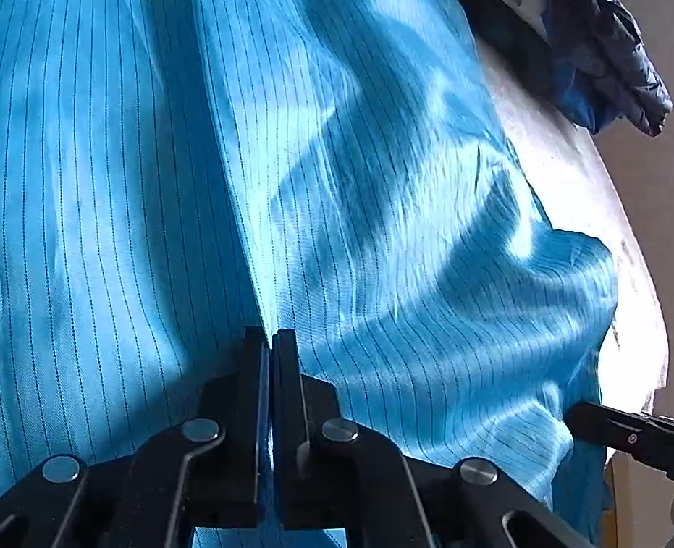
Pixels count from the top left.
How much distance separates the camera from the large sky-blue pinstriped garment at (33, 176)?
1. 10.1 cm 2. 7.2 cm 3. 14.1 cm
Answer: 1
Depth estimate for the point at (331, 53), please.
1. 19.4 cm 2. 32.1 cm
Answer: 1
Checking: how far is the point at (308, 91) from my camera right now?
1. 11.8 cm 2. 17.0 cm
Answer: 2
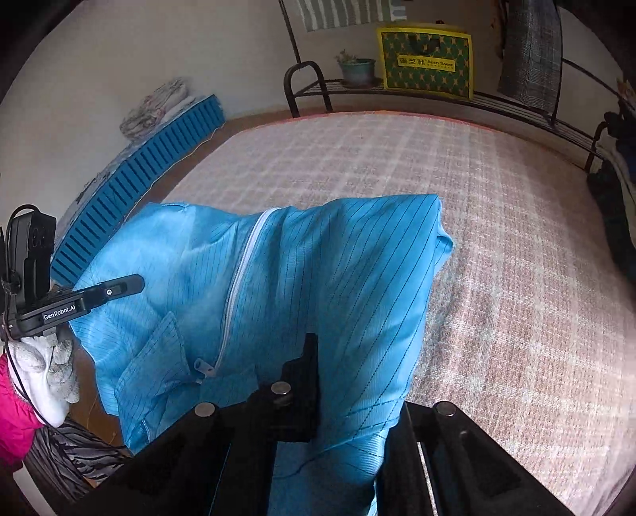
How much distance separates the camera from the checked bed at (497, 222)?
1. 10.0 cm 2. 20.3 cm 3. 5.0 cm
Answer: 2
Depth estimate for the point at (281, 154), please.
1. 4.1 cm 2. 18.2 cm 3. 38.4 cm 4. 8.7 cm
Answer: 3
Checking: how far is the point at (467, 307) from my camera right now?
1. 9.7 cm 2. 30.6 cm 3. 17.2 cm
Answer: 3
